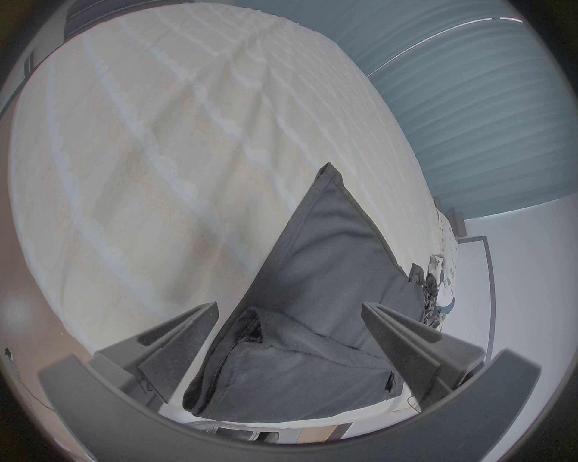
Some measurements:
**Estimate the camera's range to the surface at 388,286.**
Around 0.263 metres

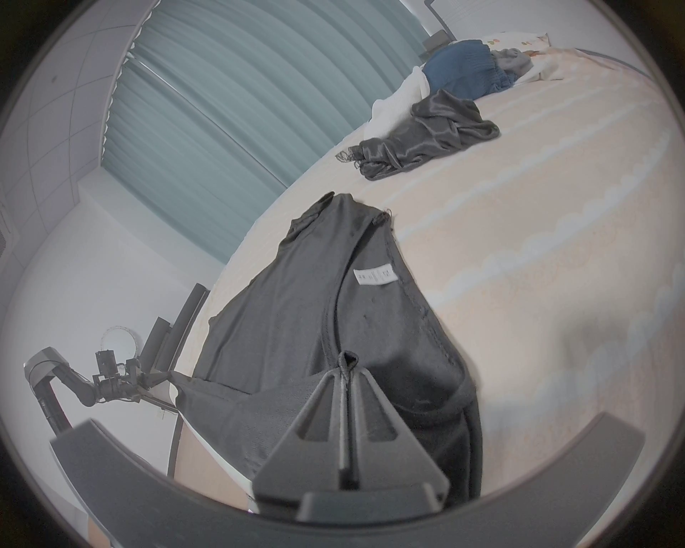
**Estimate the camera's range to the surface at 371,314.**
Around 0.143 metres

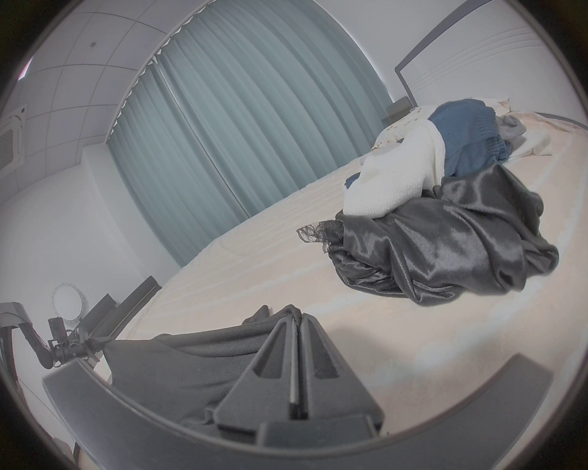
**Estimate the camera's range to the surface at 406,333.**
Around 0.089 metres

